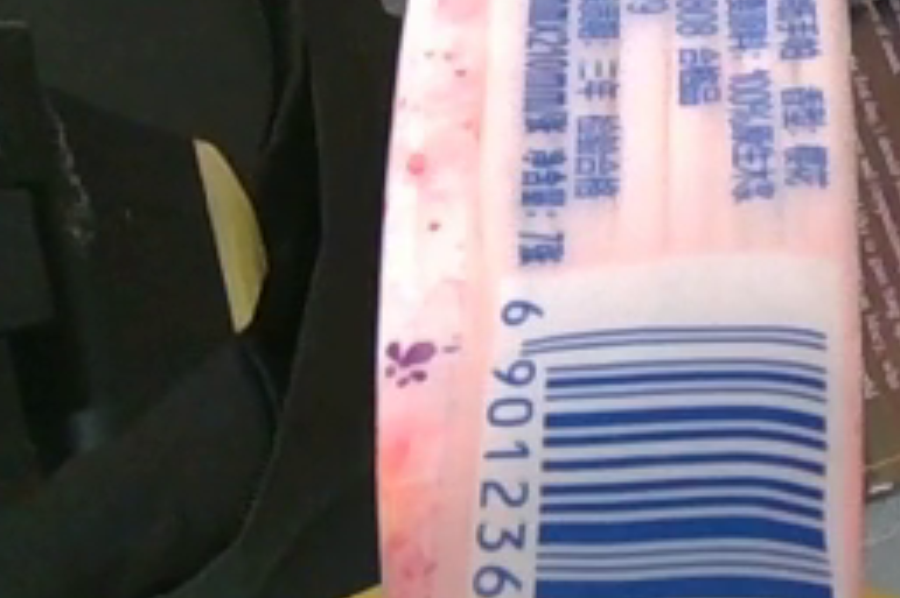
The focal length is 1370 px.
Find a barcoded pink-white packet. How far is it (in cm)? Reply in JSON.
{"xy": [625, 288], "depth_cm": 7.0}
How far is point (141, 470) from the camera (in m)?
0.261
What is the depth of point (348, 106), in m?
0.297
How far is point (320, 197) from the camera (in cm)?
28.0
